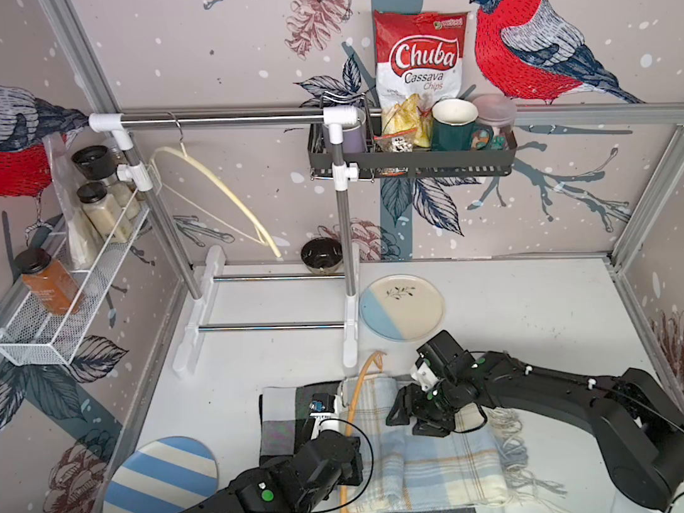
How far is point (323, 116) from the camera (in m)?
0.74
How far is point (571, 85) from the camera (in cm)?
93.9
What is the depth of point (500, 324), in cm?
110.4
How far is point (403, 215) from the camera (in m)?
1.21
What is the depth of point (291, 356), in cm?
105.2
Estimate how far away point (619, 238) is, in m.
1.23
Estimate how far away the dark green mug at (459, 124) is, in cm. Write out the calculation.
Edges: (430, 124), (488, 124)
Actual size ≈ 10.9 cm
Size in the image = 488 - 430 = 58 px
Focal length ≈ 460 px
Distance = focal length · actual size / size in the image = 460 · 10.9 / 58 = 86.4 cm
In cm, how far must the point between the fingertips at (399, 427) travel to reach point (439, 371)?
18.6
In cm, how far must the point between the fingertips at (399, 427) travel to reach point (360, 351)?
22.0
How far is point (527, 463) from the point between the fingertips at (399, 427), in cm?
25.6
